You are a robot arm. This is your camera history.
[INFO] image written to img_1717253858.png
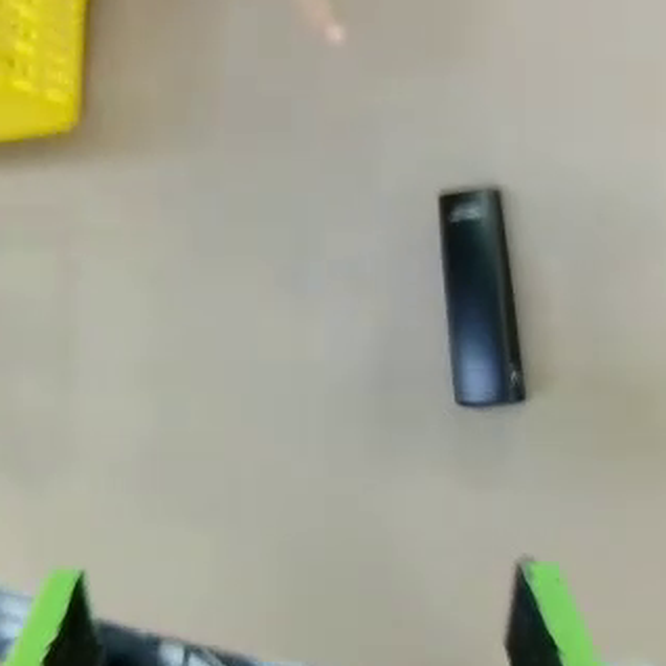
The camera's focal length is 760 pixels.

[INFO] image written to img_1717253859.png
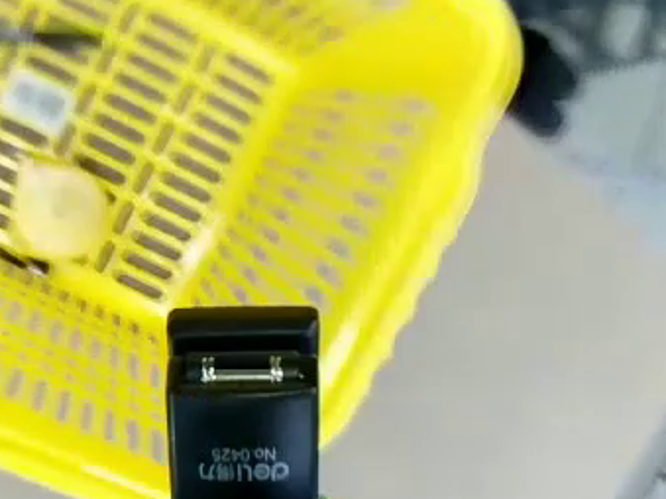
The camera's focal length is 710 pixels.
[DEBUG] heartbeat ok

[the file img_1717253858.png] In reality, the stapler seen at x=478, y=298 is 1.4 in wide.
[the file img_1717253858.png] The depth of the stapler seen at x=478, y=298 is 14.5 in.
